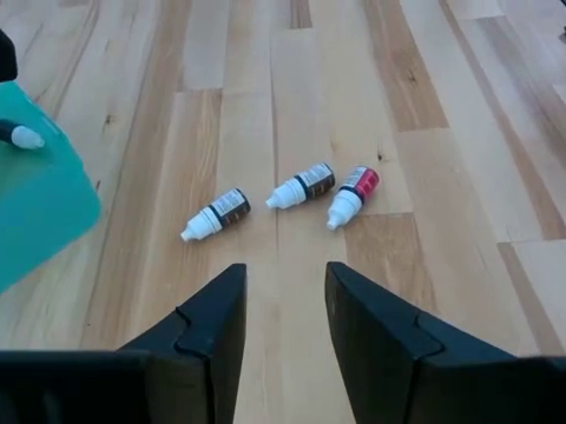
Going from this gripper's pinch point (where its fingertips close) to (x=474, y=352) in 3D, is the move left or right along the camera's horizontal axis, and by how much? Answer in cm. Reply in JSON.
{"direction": "right", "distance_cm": 2.8}

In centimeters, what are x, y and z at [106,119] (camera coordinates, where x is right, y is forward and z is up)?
(-15.7, 32.8, 8.2)

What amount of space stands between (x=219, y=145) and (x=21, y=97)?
0.159m

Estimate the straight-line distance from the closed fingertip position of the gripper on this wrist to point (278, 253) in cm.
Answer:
13.6

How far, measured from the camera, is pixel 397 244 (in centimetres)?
24.4

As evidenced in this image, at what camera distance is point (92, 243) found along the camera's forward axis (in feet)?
0.842

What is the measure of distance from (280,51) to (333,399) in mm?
303

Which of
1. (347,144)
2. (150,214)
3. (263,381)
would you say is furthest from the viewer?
(347,144)

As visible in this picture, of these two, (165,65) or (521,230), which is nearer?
(521,230)

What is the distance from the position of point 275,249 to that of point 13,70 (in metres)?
0.177

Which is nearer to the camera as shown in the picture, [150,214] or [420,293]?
[420,293]

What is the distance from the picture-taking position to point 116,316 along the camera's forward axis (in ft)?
0.743

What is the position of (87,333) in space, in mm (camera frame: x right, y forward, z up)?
(-118, 221, -74)

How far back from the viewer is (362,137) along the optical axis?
0.297 meters

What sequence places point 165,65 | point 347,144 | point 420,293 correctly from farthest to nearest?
1. point 165,65
2. point 347,144
3. point 420,293

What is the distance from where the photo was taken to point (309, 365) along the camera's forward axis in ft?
0.678

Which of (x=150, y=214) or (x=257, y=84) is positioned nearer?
(x=150, y=214)

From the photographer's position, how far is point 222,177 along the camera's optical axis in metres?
0.283

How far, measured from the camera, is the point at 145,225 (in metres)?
0.263

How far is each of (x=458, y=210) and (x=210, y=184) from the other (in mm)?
170

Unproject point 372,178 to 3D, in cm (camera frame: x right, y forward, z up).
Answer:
(5.7, 25.5, 2.2)

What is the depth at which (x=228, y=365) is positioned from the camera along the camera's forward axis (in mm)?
75

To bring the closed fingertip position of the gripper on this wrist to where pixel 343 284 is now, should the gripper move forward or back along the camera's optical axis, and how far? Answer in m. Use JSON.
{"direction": "back", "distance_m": 0.020}

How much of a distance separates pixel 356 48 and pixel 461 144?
139mm

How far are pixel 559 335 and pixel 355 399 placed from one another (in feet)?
0.593

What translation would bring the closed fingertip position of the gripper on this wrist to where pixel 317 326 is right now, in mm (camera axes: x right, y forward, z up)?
(18, 108, -45)

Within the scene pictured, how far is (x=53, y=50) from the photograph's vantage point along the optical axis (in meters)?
0.399
